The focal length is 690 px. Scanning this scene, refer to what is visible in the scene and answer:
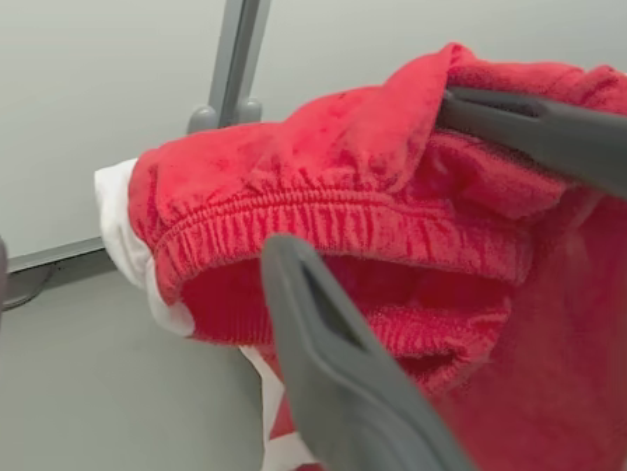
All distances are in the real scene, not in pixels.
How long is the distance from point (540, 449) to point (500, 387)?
0.023m

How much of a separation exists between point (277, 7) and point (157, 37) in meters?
0.174

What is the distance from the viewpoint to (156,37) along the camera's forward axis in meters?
0.743

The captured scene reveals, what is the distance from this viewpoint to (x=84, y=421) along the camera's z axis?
69.9 cm

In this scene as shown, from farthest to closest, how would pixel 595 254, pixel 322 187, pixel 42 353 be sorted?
pixel 42 353, pixel 595 254, pixel 322 187

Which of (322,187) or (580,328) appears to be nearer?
(322,187)

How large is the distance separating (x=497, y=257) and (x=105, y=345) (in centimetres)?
68.9

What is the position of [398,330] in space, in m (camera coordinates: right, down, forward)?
(0.021, 0.025, 0.192)

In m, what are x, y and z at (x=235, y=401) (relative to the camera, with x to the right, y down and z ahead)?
(-0.089, 0.190, 0.786)

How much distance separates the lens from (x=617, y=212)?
0.643ft

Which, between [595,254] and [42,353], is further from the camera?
[42,353]

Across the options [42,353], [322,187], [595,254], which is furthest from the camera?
[42,353]

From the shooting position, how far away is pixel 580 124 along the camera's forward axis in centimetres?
17.8

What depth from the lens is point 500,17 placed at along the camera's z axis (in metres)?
1.179

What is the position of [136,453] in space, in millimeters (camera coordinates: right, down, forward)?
(-179, 224, 686)

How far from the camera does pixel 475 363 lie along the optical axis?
0.194 metres

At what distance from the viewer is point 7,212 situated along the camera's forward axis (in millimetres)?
719

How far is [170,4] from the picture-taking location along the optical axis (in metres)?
0.733

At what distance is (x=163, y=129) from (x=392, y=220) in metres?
0.684

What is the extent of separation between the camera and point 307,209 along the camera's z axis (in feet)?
0.557

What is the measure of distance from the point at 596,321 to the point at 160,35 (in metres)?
0.642

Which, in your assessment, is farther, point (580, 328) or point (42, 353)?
point (42, 353)

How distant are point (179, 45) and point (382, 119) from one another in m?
0.647
